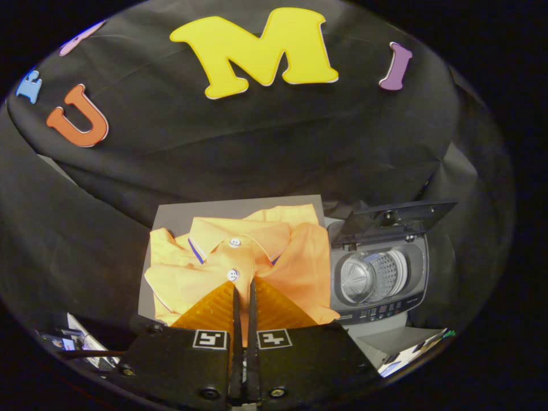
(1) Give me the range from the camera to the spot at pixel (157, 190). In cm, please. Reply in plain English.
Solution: The estimated depth of the spot at pixel (157, 190) from the camera is 77 centimeters.
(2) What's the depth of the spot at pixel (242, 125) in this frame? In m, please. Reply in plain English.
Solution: The spot at pixel (242, 125) lies at roughly 0.50 meters from the camera.
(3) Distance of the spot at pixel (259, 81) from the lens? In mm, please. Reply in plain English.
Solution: The spot at pixel (259, 81) lies at roughly 354 millimeters from the camera.
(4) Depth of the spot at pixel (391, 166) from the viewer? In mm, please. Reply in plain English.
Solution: From the viewpoint of this photo, the spot at pixel (391, 166) is 762 millimeters away.
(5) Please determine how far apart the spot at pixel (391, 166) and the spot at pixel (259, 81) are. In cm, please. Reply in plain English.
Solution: distance from the spot at pixel (391, 166) to the spot at pixel (259, 81) is roughly 76 centimeters
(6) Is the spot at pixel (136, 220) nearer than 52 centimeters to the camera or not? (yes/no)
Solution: no
